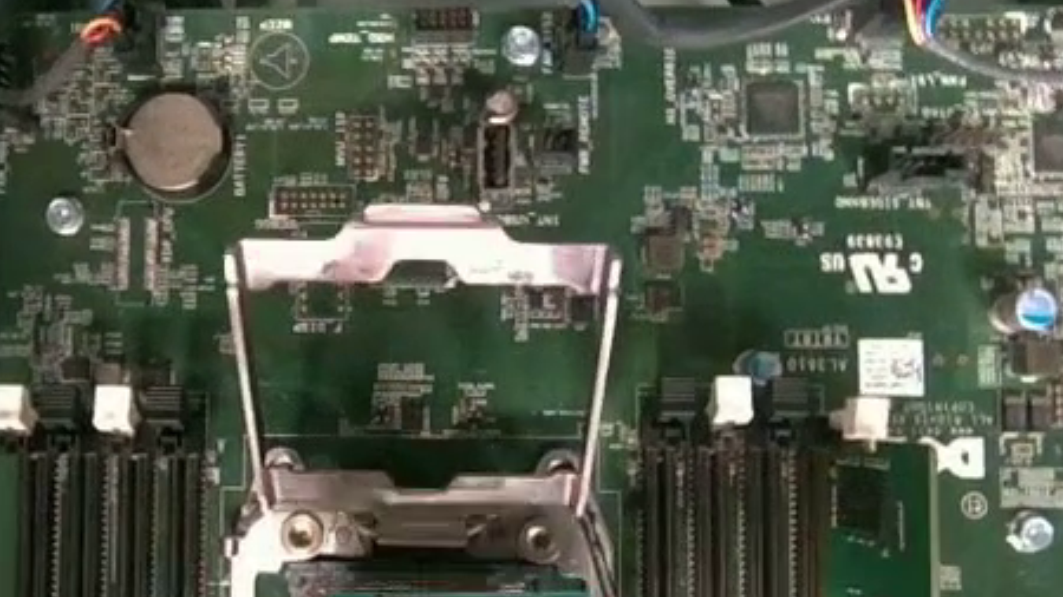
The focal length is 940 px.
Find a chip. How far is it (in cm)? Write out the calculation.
Position in the image: (775, 109)
Opposite edges: (773, 79), (773, 138)
Size in pixels = 138 - 79 = 59 px
True size ≈ 1.2 cm
Distance = focal length × true size / size in pixels = 940 × 1.2 / 59 = 19.1 cm
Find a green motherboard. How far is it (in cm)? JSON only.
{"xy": [879, 581], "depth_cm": 16.3}
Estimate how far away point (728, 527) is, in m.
0.18
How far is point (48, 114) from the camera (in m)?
0.20
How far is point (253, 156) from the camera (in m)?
0.19
